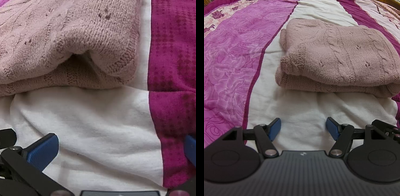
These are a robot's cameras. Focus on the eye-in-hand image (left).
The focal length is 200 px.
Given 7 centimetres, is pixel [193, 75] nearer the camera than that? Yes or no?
No
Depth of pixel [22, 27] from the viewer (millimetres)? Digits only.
209
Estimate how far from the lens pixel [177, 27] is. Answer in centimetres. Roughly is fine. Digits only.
18
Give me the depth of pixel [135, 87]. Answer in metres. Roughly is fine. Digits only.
0.17
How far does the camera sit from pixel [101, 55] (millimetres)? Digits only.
132
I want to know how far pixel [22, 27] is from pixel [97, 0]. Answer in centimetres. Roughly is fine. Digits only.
11
